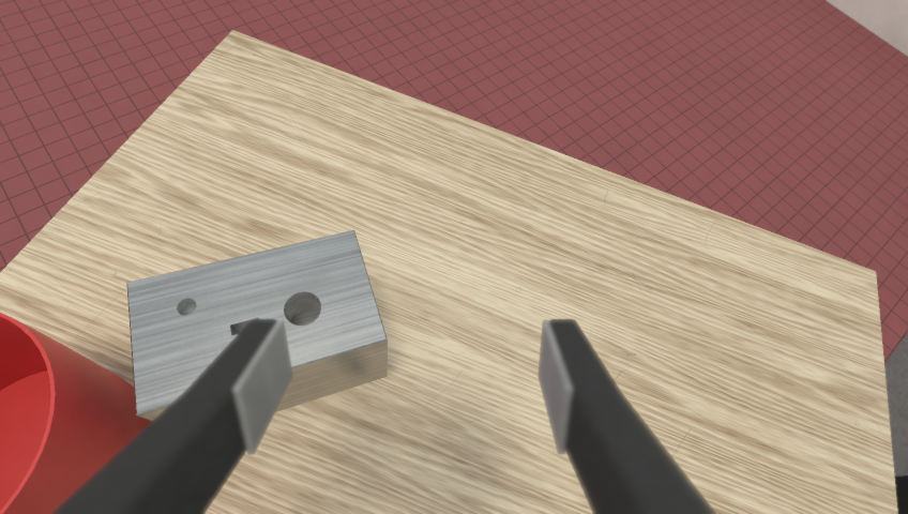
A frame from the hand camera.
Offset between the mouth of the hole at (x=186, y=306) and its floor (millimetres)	4 mm
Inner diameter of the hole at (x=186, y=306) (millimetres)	7 mm
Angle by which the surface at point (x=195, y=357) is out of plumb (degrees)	90 deg
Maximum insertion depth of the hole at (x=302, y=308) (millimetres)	18 mm
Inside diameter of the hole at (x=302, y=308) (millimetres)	14 mm
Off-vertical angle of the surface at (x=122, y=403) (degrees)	2 deg
